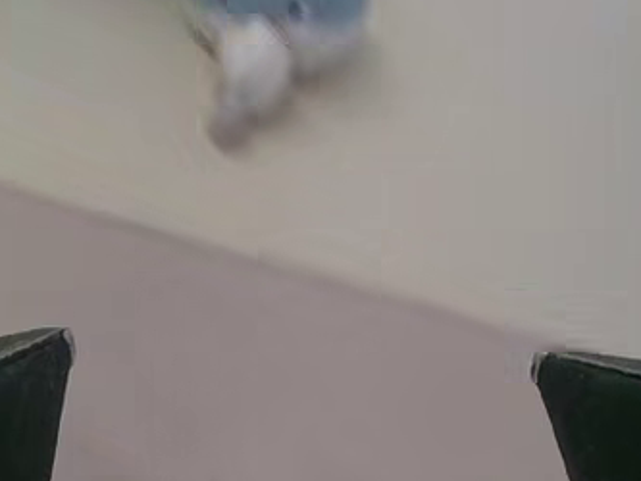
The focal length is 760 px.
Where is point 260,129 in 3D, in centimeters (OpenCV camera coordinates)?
(-2.4, -4.4, 31.8)

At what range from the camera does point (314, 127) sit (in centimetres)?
33.1

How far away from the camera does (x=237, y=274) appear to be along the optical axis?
25.8 centimetres

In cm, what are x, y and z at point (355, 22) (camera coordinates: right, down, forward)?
(1.4, -8.8, 32.7)

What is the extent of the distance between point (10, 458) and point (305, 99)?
0.934 ft

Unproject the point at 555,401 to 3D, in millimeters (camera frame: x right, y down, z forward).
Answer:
(29, 20, 95)

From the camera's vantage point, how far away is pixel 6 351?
0.08 meters

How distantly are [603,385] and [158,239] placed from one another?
7.56 inches

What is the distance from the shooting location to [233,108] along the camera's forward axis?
0.992ft

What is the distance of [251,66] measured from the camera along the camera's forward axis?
0.984ft

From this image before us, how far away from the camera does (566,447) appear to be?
9.4cm

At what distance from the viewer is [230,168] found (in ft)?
0.97

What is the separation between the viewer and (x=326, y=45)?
322 mm

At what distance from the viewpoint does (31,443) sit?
7.8cm
